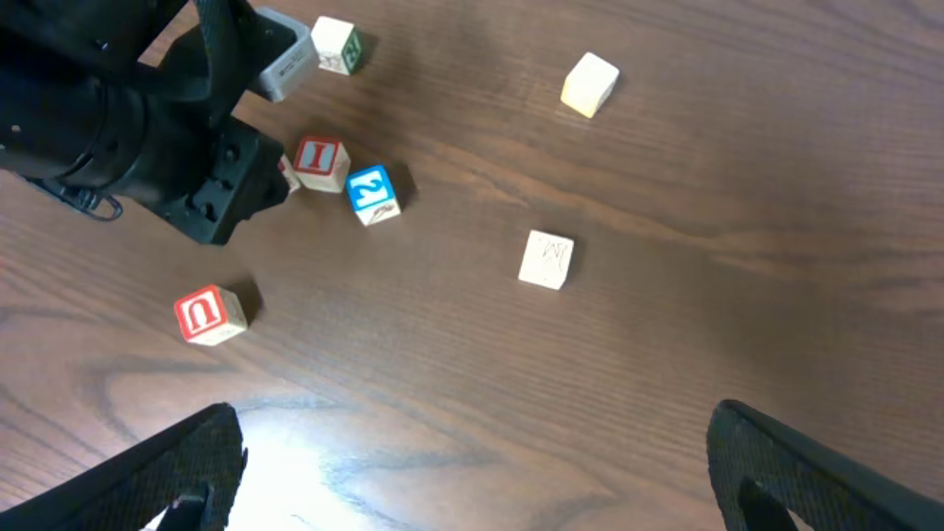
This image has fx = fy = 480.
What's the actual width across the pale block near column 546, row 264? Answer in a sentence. Measured across, the pale block near column 546, row 264 comes to 3.0 cm.
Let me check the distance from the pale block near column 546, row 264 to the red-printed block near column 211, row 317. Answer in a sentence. The actual distance between the pale block near column 546, row 264 and the red-printed block near column 211, row 317 is close to 22.7 cm.
